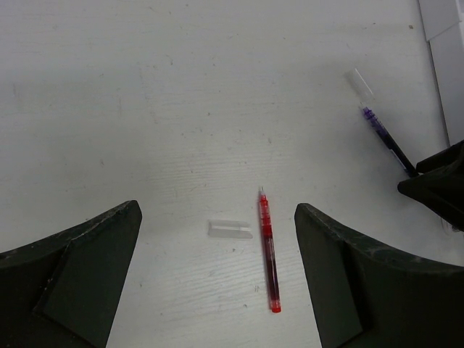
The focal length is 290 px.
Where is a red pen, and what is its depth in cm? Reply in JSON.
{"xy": [269, 250], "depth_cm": 28.3}
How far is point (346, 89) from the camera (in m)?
0.331
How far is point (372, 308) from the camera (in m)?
0.071
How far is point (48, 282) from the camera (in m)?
0.077
